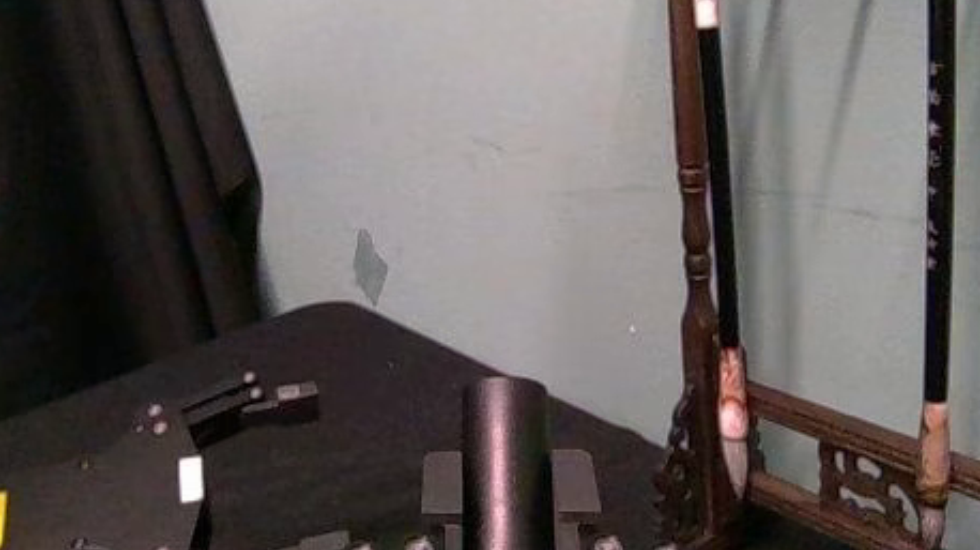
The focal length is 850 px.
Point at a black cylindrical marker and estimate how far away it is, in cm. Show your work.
Position in the image: (512, 476)
Edge pixels: (463, 514), (553, 514)
Span in the image = 553 - 463 = 90 px
Actual span ~ 1.5 cm
Depth = focal length * actual span / span in the image = 850 * 1.5 / 90 = 14.2 cm
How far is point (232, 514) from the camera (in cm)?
54.2
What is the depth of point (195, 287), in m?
0.957
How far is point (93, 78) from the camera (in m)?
0.877
